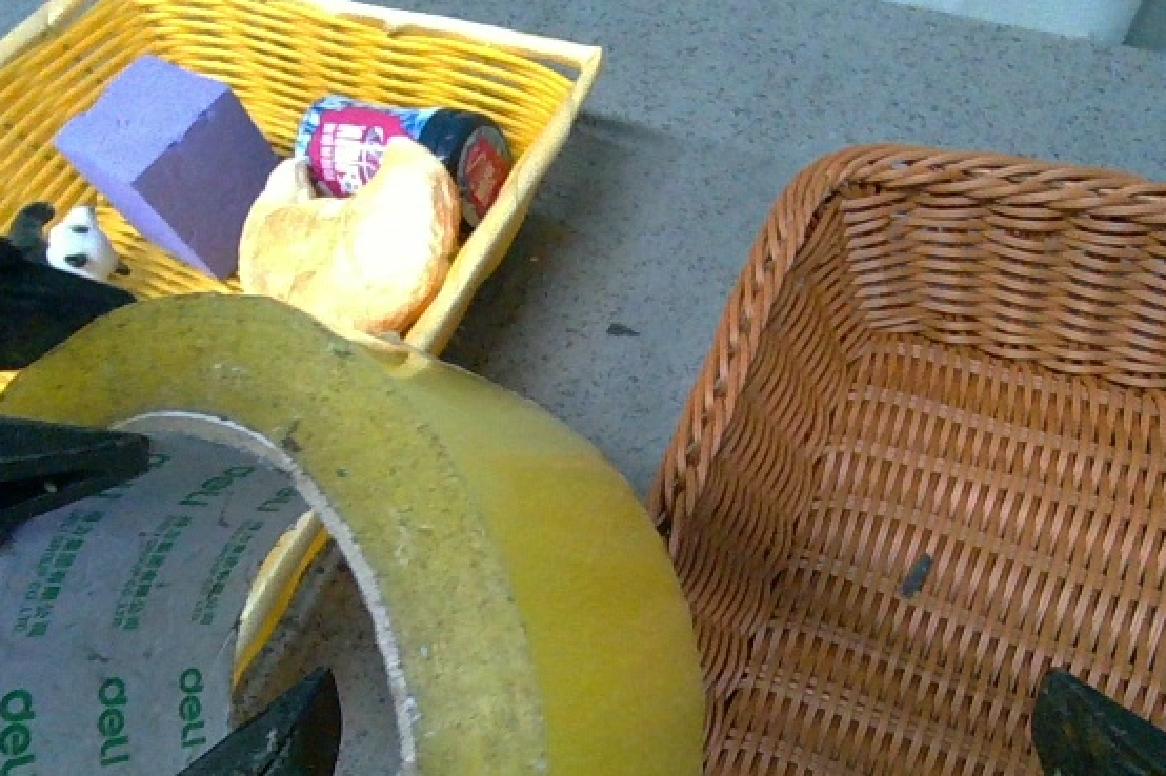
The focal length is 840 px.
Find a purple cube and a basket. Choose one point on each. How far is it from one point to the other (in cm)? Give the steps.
Purple cube: pixel (173, 150), depth ≈ 33.4 cm
Basket: pixel (992, 366), depth ≈ 29.3 cm
Gap in the image plane ≈ 32.3 cm
Depth gap = 33.4 - 29.3 = 4.1 cm
Total distance = √(gap in the image plane² + depth gap²) = √(32.3² + 4.1²) = 32.6 cm
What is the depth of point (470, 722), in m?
0.09
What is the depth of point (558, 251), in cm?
36.4
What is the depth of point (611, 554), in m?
0.11
